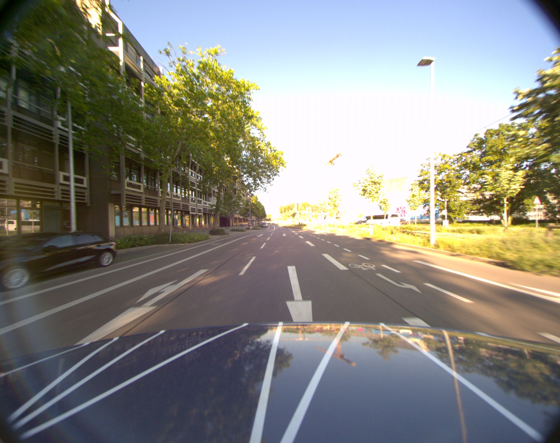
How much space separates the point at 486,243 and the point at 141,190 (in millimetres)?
24318

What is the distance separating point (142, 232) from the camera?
20473 millimetres

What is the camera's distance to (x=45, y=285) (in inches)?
234

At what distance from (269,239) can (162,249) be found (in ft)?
28.4

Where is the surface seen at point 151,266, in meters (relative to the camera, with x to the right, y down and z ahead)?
(-5.52, 1.81, 8.39)

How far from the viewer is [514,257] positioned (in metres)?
5.76

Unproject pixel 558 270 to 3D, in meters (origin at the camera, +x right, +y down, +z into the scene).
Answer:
(6.31, 1.05, 4.47)

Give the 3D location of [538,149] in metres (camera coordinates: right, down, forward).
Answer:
(7.46, -2.14, 5.70)

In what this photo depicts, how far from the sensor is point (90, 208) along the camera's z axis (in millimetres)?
16340

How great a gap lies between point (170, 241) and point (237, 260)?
9.49 metres

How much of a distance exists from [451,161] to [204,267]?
4913 centimetres

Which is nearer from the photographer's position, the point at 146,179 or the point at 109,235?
the point at 109,235

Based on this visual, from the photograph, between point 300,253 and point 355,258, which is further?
point 300,253

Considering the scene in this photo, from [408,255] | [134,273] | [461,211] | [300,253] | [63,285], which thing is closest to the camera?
[63,285]

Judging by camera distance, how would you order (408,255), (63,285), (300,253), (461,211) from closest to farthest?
1. (63,285)
2. (408,255)
3. (300,253)
4. (461,211)

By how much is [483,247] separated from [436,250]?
1.78 m

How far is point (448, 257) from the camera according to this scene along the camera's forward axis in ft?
24.2

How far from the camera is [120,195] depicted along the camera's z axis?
16.5 meters

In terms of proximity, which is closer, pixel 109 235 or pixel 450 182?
pixel 109 235

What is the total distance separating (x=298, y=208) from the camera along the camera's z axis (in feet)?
170

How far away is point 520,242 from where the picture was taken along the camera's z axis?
6083 millimetres

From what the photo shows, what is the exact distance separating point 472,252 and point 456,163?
42.2 m

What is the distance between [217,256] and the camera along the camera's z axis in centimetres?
1006
